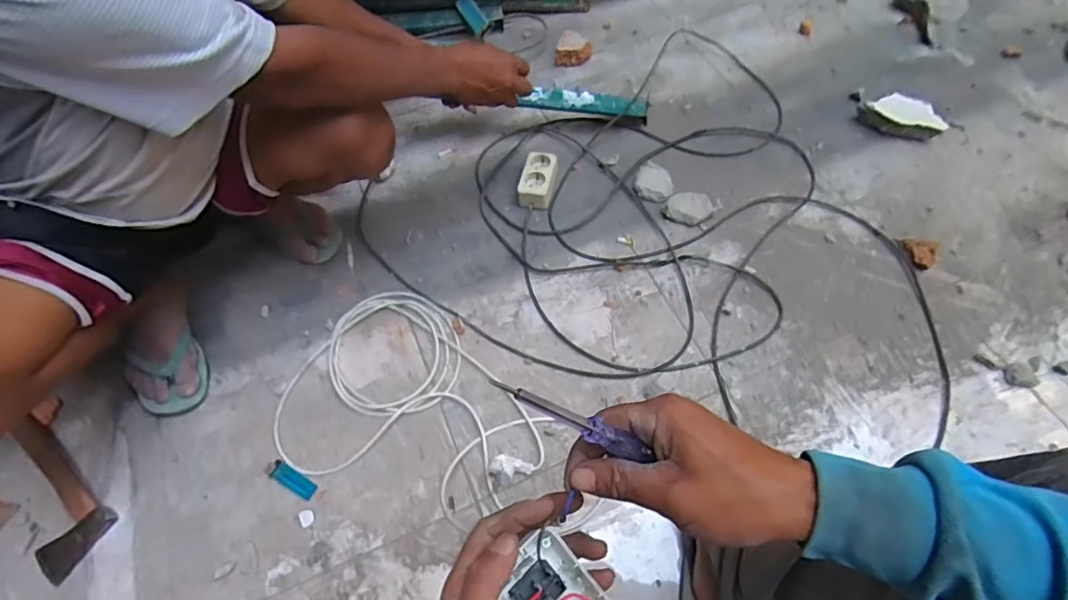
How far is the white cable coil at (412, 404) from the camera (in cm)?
80.8
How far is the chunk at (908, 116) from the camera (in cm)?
105.5
